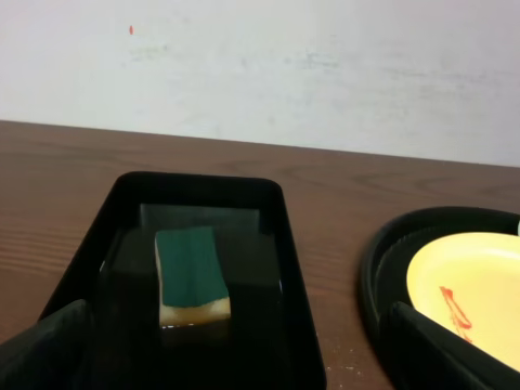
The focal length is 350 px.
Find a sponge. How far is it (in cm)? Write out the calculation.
Pixel: (194, 293)
Endpoints: (159, 279), (222, 274)
Size in pixels = sqrt((222 - 159)^2 + (279 - 274)^2) = 63 px
Physical size: about 5.1 cm
Distance from the camera = focal length * physical size / size in pixels = 350 * 5.1 / 63 = 28.3 cm
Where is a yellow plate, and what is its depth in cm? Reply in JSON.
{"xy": [494, 283], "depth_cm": 33.3}
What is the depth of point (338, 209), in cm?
45.4
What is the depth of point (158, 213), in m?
0.41
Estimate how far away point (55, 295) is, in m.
0.26
